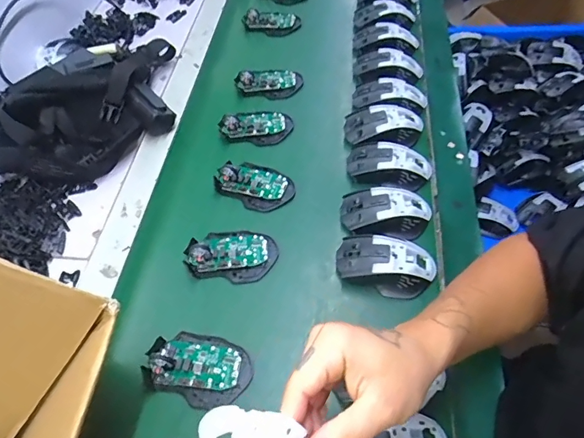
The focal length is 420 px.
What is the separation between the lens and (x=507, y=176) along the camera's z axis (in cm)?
82.8

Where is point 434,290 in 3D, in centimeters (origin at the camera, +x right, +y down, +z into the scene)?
(16.8, 8.4, 50.1)

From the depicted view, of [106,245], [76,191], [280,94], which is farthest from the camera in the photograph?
[280,94]

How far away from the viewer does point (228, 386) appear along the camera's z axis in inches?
17.55

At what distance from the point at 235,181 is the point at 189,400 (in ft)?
0.96

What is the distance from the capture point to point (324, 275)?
0.52 m

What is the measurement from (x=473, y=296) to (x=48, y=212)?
561 millimetres

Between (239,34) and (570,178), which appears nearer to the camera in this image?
(570,178)

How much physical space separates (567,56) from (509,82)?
120 mm

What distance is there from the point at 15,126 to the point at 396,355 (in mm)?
556

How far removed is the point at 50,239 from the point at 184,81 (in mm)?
365

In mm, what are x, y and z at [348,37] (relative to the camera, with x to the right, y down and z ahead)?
(106, -344, 798)

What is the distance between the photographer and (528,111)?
0.84 m

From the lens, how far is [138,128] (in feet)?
2.16

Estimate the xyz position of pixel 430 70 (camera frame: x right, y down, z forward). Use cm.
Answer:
(23.5, -25.2, 71.5)

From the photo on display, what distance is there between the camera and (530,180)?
0.81 m

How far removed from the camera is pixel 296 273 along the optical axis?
0.53 meters

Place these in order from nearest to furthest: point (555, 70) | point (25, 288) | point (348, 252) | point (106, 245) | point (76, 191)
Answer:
point (25, 288) → point (348, 252) → point (106, 245) → point (76, 191) → point (555, 70)

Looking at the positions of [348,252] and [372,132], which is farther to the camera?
[372,132]

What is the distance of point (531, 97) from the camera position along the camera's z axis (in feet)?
2.73

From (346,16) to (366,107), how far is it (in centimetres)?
30.4

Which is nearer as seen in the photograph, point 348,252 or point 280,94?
point 348,252

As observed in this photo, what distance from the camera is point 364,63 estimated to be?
71.6 cm
